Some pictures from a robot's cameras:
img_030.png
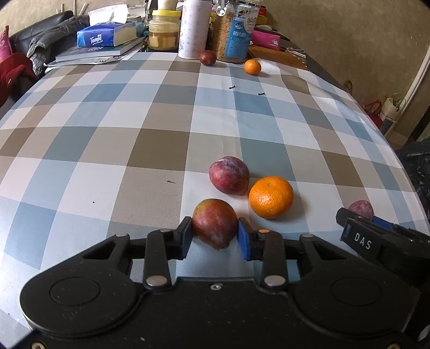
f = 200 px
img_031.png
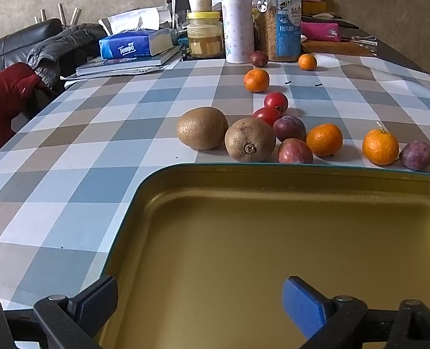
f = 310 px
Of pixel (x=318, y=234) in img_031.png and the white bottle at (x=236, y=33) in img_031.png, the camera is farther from the white bottle at (x=236, y=33) in img_031.png.
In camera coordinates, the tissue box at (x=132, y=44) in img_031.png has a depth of 698 millimetres.
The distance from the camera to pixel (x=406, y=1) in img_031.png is 1357 millimetres.
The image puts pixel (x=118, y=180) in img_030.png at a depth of 185 millimetres.
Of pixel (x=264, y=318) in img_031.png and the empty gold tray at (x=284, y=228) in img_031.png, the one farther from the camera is the empty gold tray at (x=284, y=228) in img_031.png.
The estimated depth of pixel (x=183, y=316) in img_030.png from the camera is 45 millimetres.
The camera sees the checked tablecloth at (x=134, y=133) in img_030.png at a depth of 228 millimetres.
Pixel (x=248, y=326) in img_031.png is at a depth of 183 millimetres.
